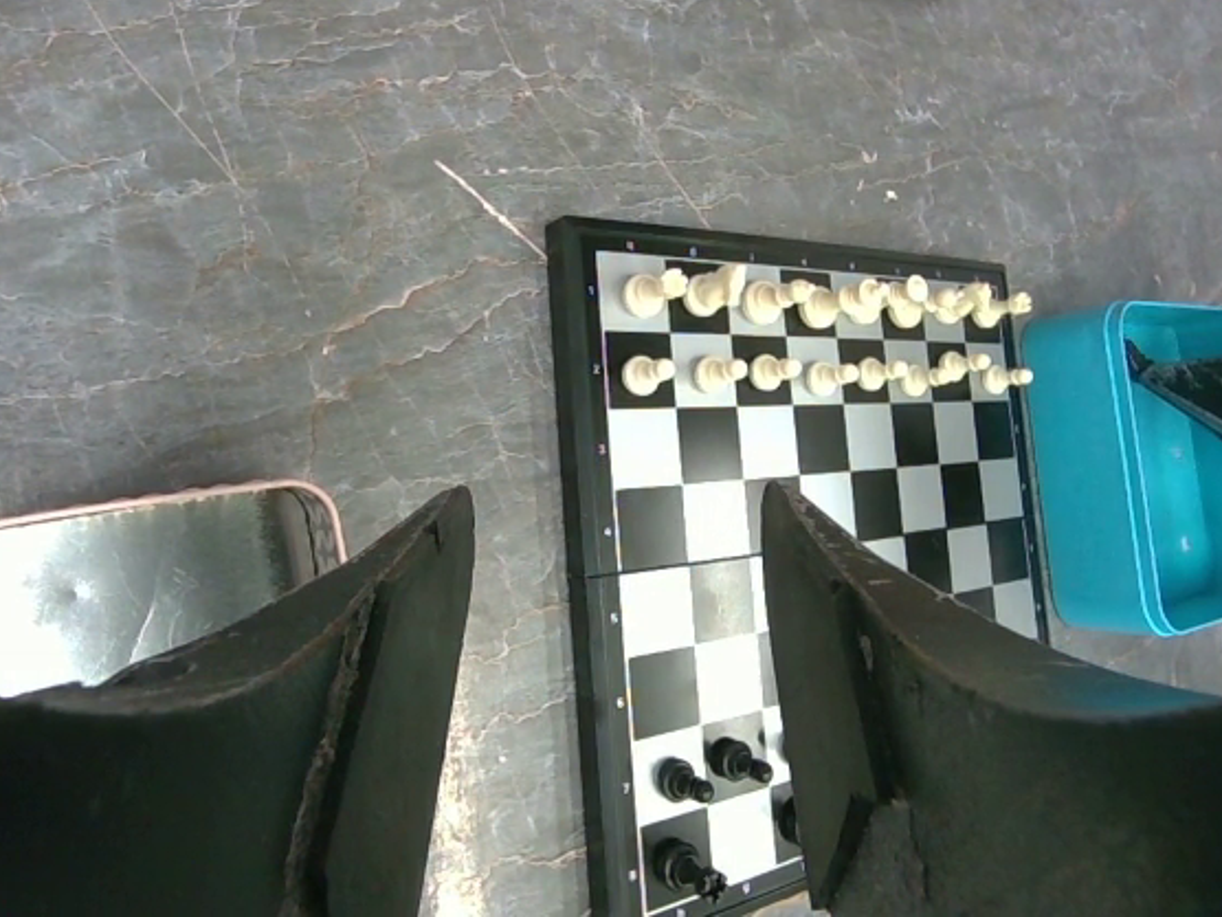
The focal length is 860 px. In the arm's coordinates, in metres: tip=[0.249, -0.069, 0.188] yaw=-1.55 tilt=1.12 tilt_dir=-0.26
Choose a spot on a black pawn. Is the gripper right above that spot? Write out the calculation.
Black pawn: pixel (732, 761)
Spot straight below the gripper: (367, 529)
Gap right in the image ~ 0.144 m
Gap up in the image ~ -0.091 m
Image right, in the arm's axes = (cos(yaw), sin(yaw)) = (cos(-1.55), sin(-1.55)) = (0.021, -1.000)
Image up, in the arm's axes = (-sin(yaw), cos(yaw)) = (1.000, 0.021)
Move = gap right * image right + gap up * image up = 0.144 * (0.021, -1.000) + (-0.091) * (1.000, 0.021) = (-0.088, -0.146) m
New position = tip + move = (0.249, -0.069) + (-0.088, -0.146) = (0.161, -0.215) m
Length of the move = sqrt((-0.088)**2 + (-0.146)**2) = 0.170 m
Lined up (within 0.02 m)? 0.170 >= 0.02, so no
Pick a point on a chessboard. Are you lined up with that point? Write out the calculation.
Chessboard: pixel (669, 465)
Spot straight below the gripper: (367, 529)
Gap right in the image ~ 0.117 m
Gap up in the image ~ 0.027 m
Image right, in the arm's axes = (cos(yaw), sin(yaw)) = (cos(-1.55), sin(-1.55)) = (0.021, -1.000)
Image up, in the arm's axes = (-sin(yaw), cos(yaw)) = (1.000, 0.021)
Move = gap right * image right + gap up * image up = 0.117 * (0.021, -1.000) + 0.027 * (1.000, 0.021) = (0.029, -0.116) m
New position = tip + move = (0.249, -0.069) + (0.029, -0.116) = (0.278, -0.185) m
Length of the move = sqrt(0.029**2 + (-0.116)**2) = 0.120 m
Lined up (within 0.02 m)? 0.120 >= 0.02, so no
